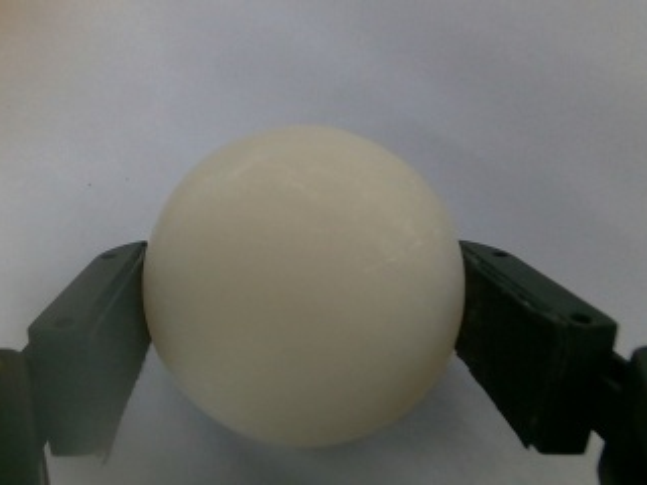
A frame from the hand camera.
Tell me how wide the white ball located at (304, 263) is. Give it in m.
0.057 metres.

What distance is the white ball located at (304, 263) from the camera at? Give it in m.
0.072 metres.

